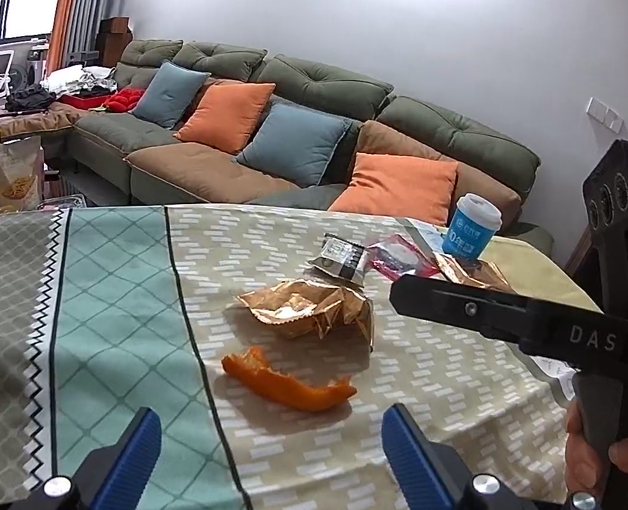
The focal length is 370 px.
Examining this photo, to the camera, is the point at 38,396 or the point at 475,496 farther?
the point at 38,396

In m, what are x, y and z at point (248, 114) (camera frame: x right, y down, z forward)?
(-0.290, -0.669, 1.646)

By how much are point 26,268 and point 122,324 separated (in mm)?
91

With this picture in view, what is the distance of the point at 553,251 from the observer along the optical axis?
4.524ft

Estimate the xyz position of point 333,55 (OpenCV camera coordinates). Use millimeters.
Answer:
(126, -1075, 1783)

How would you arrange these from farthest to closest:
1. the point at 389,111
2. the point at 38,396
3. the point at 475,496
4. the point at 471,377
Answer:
1. the point at 389,111
2. the point at 471,377
3. the point at 38,396
4. the point at 475,496

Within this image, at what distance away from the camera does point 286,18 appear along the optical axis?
1.856 meters

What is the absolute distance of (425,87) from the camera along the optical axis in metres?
1.580

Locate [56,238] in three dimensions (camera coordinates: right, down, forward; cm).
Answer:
(-19.0, -2.0, 22.9)

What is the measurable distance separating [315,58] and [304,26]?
22.5 cm

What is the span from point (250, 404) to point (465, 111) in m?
1.696

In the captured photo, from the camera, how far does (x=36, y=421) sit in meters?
0.123

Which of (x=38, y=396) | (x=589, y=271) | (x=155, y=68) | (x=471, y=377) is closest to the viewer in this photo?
(x=38, y=396)

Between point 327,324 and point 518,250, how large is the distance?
1.528 feet

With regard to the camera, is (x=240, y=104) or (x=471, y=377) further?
(x=240, y=104)

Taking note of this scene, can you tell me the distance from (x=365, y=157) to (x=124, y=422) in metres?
1.424

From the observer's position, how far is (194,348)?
0.200 meters

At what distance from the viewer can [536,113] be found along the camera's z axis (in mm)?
1341

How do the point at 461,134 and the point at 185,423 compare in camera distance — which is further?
the point at 461,134

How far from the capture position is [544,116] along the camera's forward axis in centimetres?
132.6

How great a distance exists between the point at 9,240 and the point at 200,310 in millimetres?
161

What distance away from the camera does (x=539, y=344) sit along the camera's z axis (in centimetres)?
10.9

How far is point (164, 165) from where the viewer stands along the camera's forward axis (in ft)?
4.487
